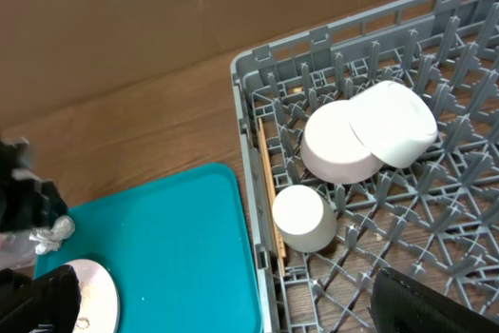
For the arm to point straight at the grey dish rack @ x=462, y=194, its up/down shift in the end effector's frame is 0.121 meters down.
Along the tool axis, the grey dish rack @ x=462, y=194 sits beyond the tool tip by 0.275 meters.
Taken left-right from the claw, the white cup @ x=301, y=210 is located 0.083 meters right.
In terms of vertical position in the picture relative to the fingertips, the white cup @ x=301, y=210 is further up.
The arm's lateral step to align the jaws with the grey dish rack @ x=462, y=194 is 0.304 meters right.
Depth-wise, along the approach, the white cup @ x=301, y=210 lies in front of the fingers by 0.219 meters.
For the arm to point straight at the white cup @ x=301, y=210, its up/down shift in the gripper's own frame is 0.110 meters down.
